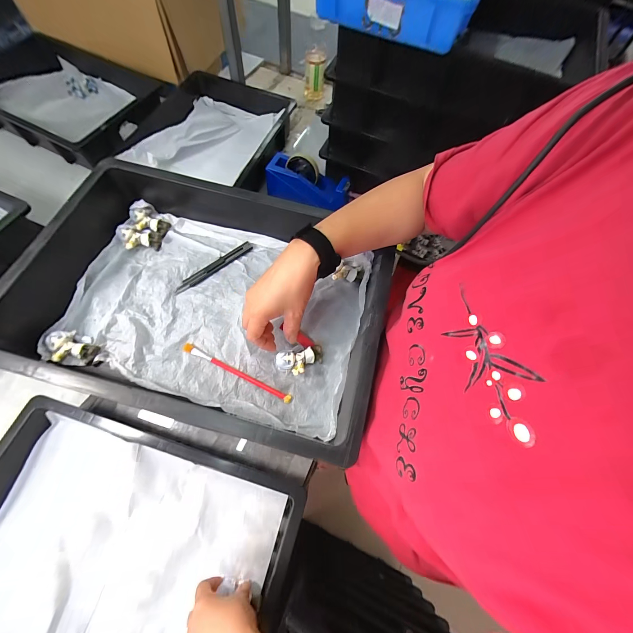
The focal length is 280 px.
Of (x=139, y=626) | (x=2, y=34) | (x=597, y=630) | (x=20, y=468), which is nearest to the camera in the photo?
(x=597, y=630)

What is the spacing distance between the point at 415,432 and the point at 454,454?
3.3cm

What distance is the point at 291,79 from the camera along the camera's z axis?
70.2cm

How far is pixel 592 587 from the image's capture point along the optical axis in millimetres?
124

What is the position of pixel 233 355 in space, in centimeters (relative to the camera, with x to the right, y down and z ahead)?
(-11.5, 5.5, 39.0)

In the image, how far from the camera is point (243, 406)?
0.357 metres

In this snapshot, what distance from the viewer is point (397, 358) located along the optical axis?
0.283m

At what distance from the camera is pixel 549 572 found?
0.458ft

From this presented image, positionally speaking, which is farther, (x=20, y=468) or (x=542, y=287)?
(x=20, y=468)

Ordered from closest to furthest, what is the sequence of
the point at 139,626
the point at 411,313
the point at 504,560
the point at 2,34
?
the point at 504,560 < the point at 411,313 < the point at 139,626 < the point at 2,34

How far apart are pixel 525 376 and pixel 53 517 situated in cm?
61.9

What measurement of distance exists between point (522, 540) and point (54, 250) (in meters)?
0.622

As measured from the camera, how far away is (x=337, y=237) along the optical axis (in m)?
0.317

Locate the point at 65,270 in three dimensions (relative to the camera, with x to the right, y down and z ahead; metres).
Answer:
(-0.397, -0.073, 0.442)

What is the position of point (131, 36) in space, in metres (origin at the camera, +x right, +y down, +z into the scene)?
(-0.443, -0.671, 0.671)

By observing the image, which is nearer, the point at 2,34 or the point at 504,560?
the point at 504,560

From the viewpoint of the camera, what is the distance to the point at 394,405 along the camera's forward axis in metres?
0.257

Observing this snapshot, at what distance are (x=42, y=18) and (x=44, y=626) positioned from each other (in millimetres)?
1250

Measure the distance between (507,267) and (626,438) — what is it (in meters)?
0.120

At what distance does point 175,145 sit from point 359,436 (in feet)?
2.421

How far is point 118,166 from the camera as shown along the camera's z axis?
15.99 inches

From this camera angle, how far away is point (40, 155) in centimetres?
72.9

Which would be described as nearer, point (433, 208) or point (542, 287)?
point (542, 287)
